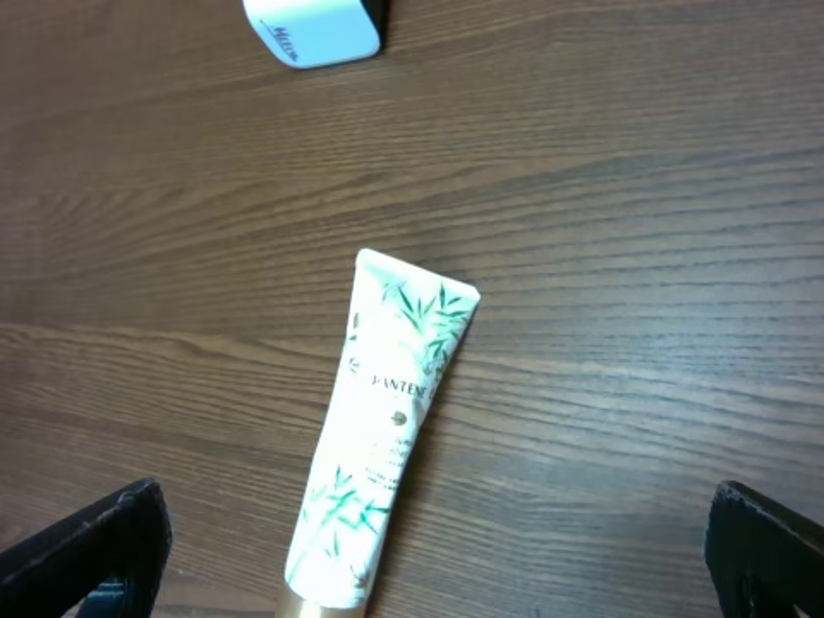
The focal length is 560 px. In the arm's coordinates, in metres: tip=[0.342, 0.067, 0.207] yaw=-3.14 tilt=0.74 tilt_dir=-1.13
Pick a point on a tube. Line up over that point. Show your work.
Tube: pixel (411, 309)
Where the gripper would land: (584, 460)
Offset right in the image ≈ -0.084 m
Offset up in the image ≈ 0.080 m
Image right, in the arm's axes = (cos(yaw), sin(yaw)) = (cos(-3.14), sin(-3.14)) = (-1.000, -0.002)
Image up, in the arm's axes = (-sin(yaw), cos(yaw)) = (0.002, -1.000)
Move = offset right × image right + offset up × image up = -0.084 × (-1.000, -0.002) + 0.080 × (0.002, -1.000) = (0.084, -0.080) m
Goal = tip + move = (0.342, 0.067) + (0.084, -0.080) = (0.426, -0.013) m
Length of the move = √(0.084² + (-0.080)²) = 0.116 m
Lined up before the move (within 0.02 m)? 0.116 ≥ 0.02, so no
